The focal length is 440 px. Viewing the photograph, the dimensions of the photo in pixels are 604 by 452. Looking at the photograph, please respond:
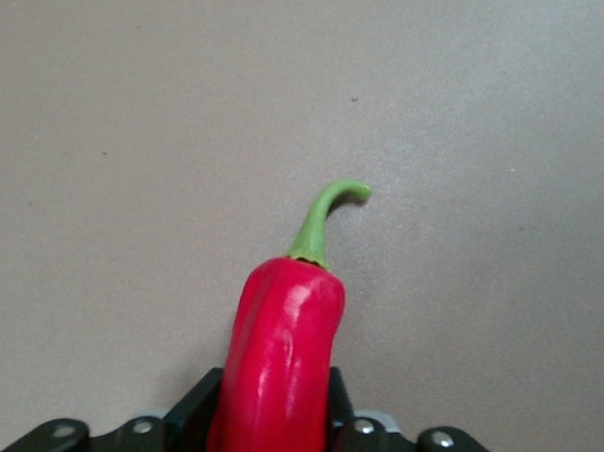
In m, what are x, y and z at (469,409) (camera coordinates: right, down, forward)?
(0.061, 0.067, 0.158)

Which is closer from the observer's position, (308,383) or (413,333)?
(308,383)

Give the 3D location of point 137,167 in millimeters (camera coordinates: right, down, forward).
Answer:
(-69, -24, 184)

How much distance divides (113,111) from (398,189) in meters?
0.127

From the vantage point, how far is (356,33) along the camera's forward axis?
0.211 metres

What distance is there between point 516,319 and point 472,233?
1.49 inches

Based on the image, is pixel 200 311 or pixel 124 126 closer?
pixel 200 311

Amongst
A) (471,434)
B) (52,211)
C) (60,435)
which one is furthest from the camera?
(52,211)

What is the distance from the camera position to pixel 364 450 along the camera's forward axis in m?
0.104

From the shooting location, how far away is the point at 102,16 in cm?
20.9

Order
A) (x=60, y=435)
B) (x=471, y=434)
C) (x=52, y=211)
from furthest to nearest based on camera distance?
(x=52, y=211)
(x=471, y=434)
(x=60, y=435)

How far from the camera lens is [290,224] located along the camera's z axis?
179 mm

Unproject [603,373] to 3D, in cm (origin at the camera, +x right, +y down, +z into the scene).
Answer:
(11.4, 5.6, 16.4)

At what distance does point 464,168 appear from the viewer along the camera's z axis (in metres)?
0.190

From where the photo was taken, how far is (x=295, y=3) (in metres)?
0.216

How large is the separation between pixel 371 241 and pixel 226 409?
0.287 feet

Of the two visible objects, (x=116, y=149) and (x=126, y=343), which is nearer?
(x=126, y=343)

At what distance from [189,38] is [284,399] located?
0.168 metres

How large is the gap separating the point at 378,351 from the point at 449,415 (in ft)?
0.111

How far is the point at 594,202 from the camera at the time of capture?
0.616 ft

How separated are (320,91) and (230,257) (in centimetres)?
8.6

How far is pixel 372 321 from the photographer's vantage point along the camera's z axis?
16.7 centimetres

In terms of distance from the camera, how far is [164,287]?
16.8 cm
